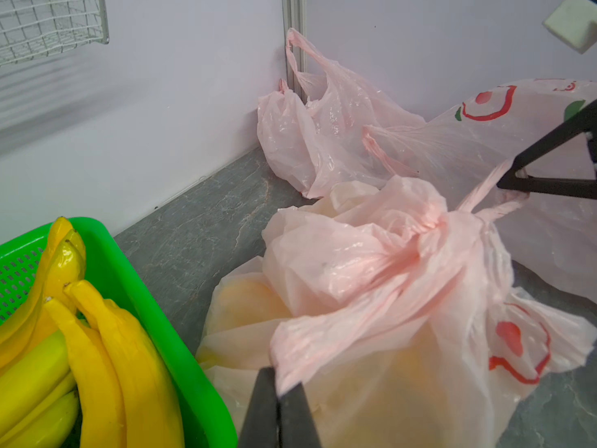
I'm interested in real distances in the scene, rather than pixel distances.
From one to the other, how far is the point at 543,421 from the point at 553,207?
196 millimetres

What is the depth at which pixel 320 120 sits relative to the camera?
1.785 ft

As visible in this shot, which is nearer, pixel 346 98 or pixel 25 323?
pixel 25 323

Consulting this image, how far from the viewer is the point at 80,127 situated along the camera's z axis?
37.8 cm

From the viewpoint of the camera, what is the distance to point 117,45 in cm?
38.3

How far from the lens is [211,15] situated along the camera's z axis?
48.0cm

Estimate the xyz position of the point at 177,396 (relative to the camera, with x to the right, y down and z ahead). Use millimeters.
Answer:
(-91, 120, 193)

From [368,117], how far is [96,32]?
0.47 m

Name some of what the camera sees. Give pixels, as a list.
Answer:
- pink handle strip (362, 315)
- banana (248, 302)

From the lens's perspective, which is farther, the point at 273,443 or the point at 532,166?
the point at 532,166

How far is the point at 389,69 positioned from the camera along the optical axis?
0.58 meters

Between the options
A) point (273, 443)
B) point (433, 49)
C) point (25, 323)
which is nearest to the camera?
point (273, 443)

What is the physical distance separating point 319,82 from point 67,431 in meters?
0.64

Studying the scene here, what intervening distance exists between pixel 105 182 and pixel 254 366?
1.280 feet

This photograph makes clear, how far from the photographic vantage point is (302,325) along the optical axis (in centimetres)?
8.8

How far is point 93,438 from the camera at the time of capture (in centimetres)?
16.6

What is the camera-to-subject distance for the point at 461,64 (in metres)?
0.51

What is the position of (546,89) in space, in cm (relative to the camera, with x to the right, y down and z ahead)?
(27.1, -13.8, 33.5)
